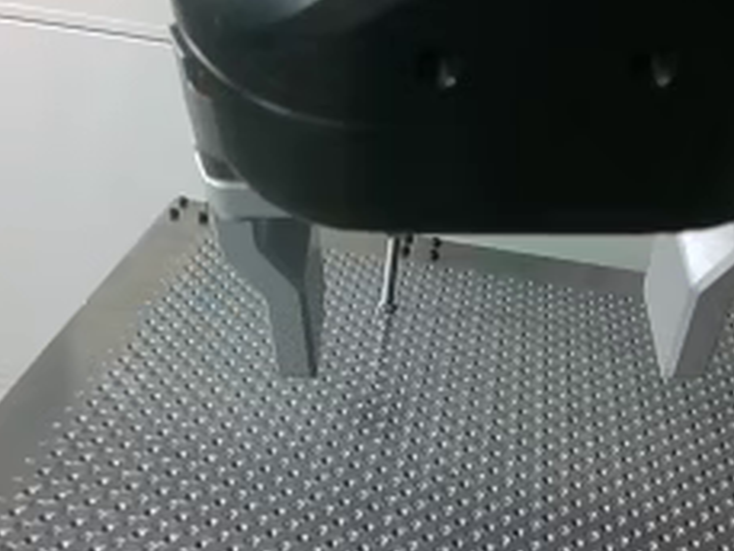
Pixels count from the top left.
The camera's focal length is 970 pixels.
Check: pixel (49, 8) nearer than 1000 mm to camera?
no
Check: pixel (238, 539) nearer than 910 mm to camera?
yes
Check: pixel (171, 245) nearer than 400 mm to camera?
no
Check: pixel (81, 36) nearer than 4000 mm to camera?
yes
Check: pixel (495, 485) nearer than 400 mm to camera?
no
